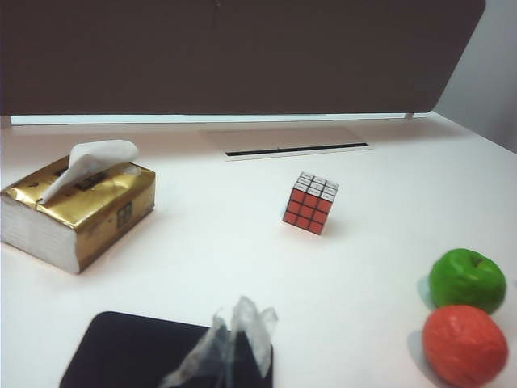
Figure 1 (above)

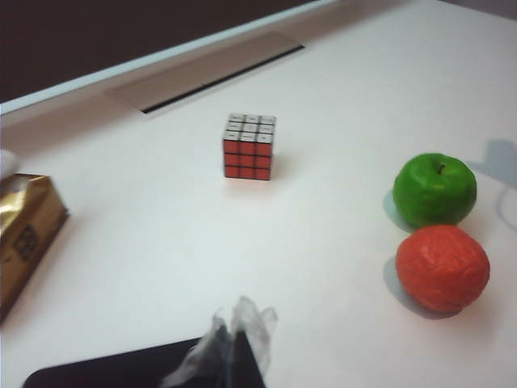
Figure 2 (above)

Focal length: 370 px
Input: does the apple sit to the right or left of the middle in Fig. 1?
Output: right
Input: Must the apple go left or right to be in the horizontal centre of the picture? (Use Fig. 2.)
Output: left
